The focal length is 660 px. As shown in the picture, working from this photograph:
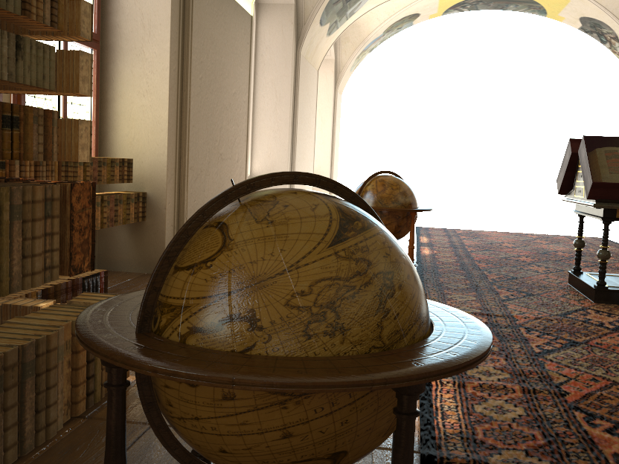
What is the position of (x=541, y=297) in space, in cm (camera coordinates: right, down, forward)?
(278, 78, 785)

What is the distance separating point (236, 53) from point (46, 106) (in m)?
4.21

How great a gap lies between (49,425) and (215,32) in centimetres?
727

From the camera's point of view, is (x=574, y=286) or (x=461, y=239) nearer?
(x=574, y=286)

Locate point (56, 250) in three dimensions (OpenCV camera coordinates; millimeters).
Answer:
(-1515, 109, 3994)

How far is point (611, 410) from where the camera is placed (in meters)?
4.10

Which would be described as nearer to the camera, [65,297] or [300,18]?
[65,297]

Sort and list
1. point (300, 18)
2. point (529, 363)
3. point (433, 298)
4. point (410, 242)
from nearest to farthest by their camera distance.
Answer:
point (529, 363) → point (433, 298) → point (410, 242) → point (300, 18)

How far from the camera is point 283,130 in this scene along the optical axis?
52.1ft

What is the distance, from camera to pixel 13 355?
3.02 metres

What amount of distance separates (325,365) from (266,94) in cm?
1477

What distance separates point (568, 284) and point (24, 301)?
22.7 feet

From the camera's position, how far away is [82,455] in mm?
3248

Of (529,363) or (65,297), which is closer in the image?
(529,363)

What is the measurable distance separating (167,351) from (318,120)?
22368mm

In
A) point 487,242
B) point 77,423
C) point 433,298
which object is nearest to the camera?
point 77,423

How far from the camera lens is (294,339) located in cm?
167

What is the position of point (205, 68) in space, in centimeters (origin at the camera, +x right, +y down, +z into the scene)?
(-144, -226, 917)

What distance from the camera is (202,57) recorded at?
9017 millimetres

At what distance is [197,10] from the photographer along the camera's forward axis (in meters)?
8.69

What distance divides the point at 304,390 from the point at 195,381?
252 mm

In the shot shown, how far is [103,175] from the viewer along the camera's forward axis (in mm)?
7137

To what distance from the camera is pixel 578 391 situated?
4.41 meters
